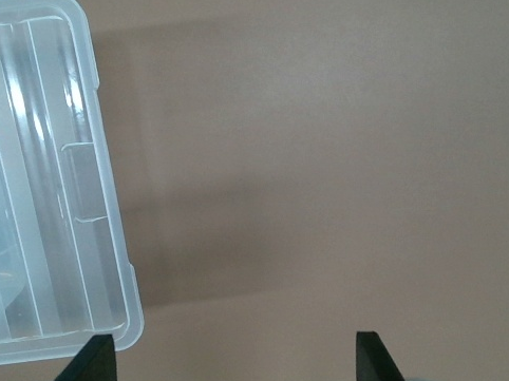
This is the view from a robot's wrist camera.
Robot, how far forward along the gripper's pointing direction is the box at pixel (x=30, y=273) from your fingertips?
[A] 571 millimetres
[B] 296 millimetres
[C] 154 millimetres
Answer: [B] 296 millimetres
Left/right offset of the box with respect to the end effector?
[A] left 253 millimetres
[B] right 253 millimetres
Answer: [A] left 253 millimetres
